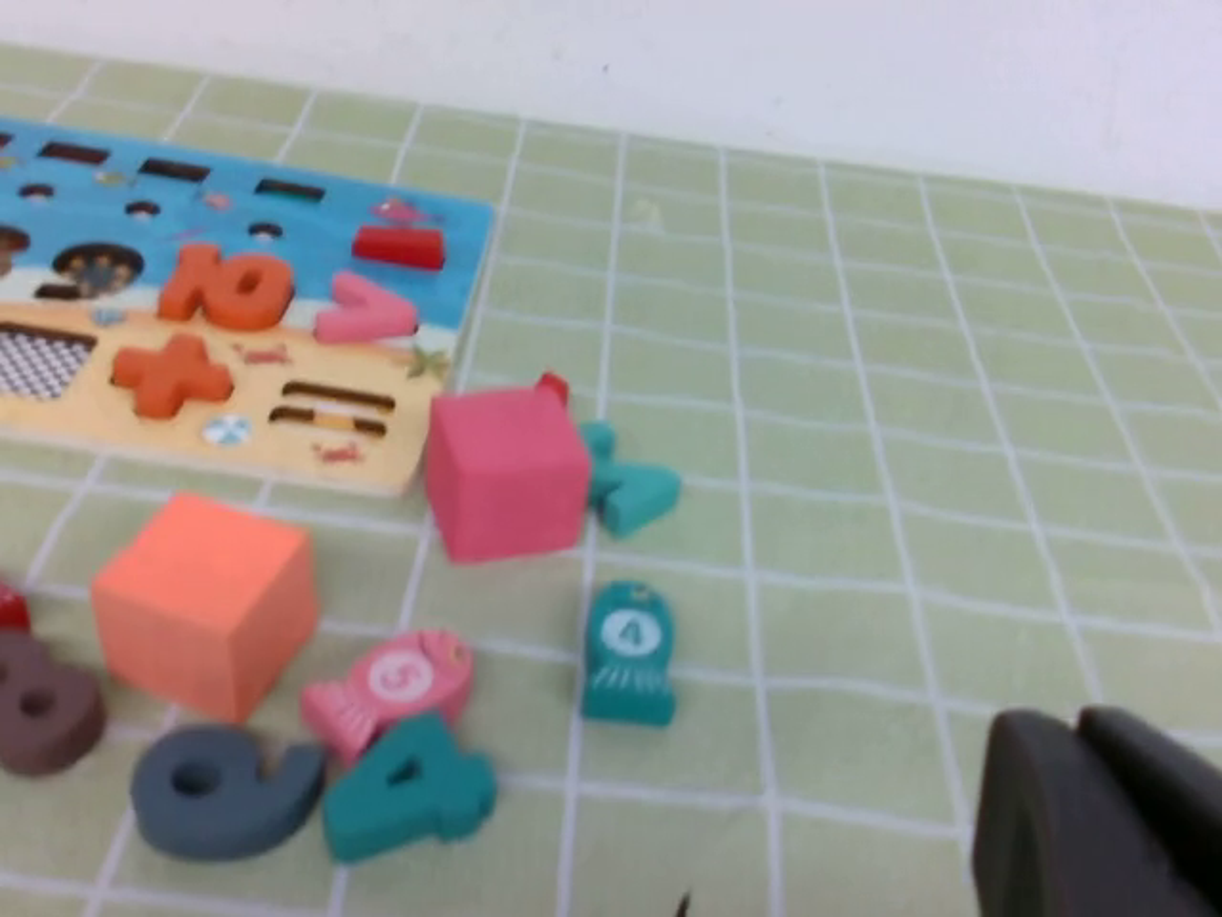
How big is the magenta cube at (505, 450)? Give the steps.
Real size ≈ 4.8 cm
Edges: (500, 390), (516, 555)
Size in pixels = sqrt((516 - 500)^2 + (555 - 390)^2) = 166 px
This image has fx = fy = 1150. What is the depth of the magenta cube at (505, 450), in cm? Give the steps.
Distance = focal length * real size / size in pixels = 1150 * 4.8 / 166 = 33.3 cm
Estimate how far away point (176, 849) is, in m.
0.24
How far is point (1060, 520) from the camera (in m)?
0.39
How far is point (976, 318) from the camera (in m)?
0.49
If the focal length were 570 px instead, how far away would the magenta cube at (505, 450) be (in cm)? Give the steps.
Distance = focal length * real size / size in pixels = 570 * 4.8 / 166 = 16.5 cm
